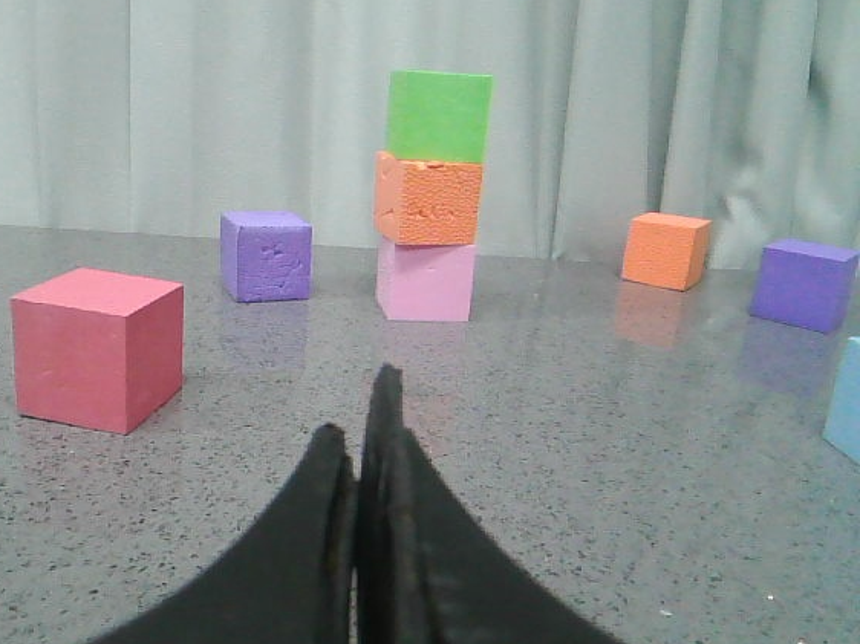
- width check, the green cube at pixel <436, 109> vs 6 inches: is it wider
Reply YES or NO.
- NO
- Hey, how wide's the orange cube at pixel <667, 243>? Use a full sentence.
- The orange cube at pixel <667, 243> is approximately 2.9 inches in width.
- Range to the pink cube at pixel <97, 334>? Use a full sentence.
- The estimated depth of the pink cube at pixel <97, 334> from the camera is 13.8 inches.
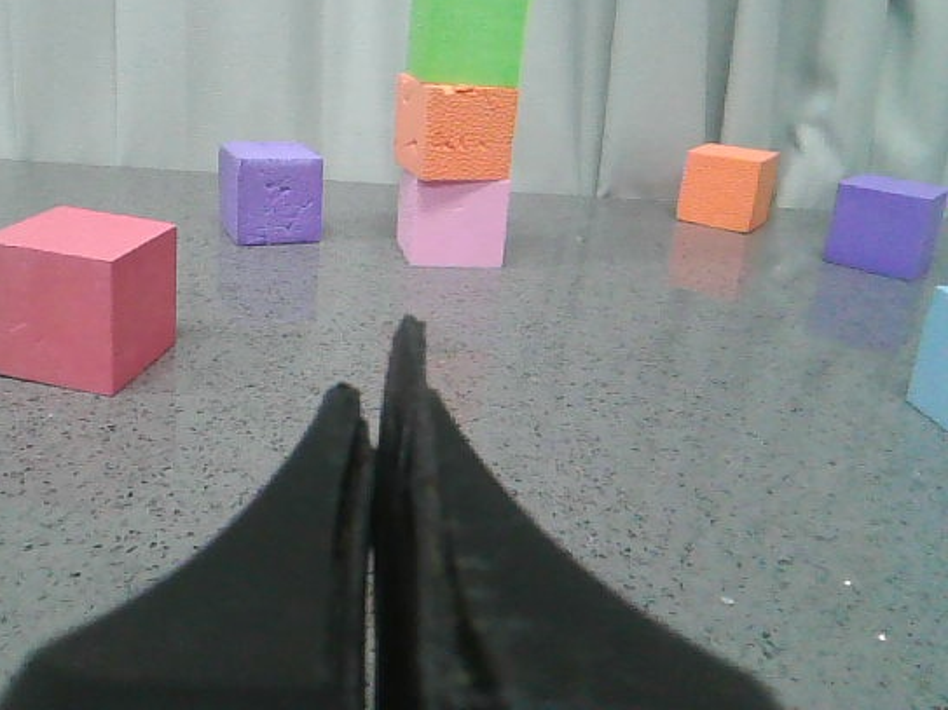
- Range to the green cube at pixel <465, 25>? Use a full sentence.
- The estimated depth of the green cube at pixel <465, 25> from the camera is 20.3 inches.
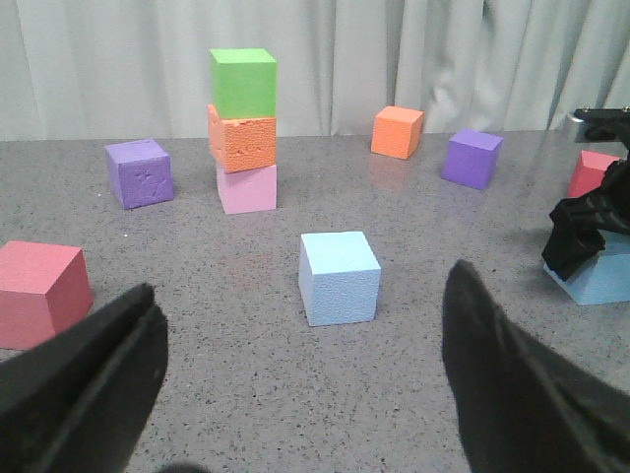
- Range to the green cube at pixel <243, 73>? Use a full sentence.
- The estimated depth of the green cube at pixel <243, 73> from the camera is 19.5 inches.
